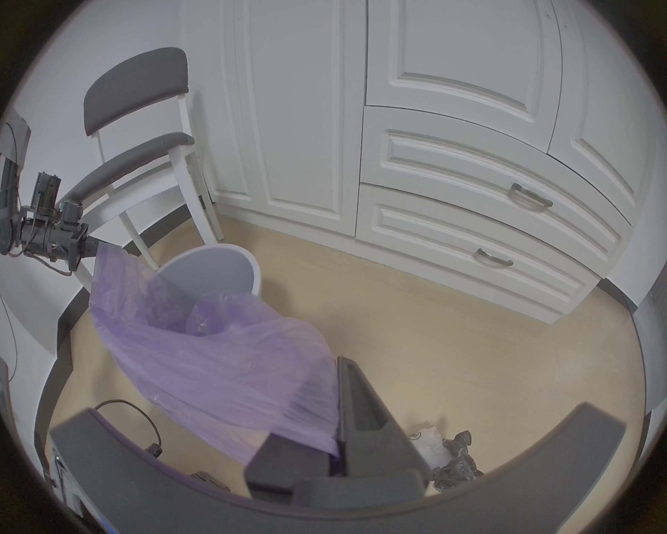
Input: Roughly how far is the point at 418,155 from the point at 445,246 in the actual scene?
1) 24.7 cm
2) 12.6 cm
3) 95.2 cm
4) 48.5 cm
Output: 1
Input: Assess if the point at 445,246 is at a larger distance from the camera than the point at 447,154.
1) No
2) Yes
Output: 2
Input: In this image, which is closer: the point at 311,156 or the point at 418,155?
1) the point at 311,156
2) the point at 418,155
Output: 2
Input: Let me know the depth of the point at 184,300.
1) 18.3 cm
2) 29.0 cm
Output: 2
Input: Is the point at 211,188 or the point at 423,317 the nearer one?
1) the point at 211,188
2) the point at 423,317
Output: 2
Input: need distance the point at 423,317 to the point at 447,154
1) 40.1 cm
2) 20.3 cm
3) 28.5 cm
4) 14.4 cm
Output: 1
